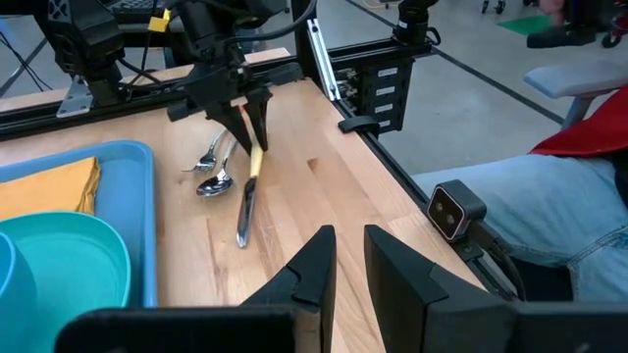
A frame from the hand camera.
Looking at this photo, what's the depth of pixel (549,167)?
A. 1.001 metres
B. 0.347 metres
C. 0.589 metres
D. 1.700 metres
C
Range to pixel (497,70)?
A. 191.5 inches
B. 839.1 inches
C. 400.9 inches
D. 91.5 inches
D
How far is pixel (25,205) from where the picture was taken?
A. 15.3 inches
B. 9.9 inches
A
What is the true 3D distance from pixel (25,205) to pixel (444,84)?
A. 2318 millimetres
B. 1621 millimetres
A
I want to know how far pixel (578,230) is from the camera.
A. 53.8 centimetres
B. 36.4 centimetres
A
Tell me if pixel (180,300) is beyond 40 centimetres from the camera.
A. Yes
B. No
B
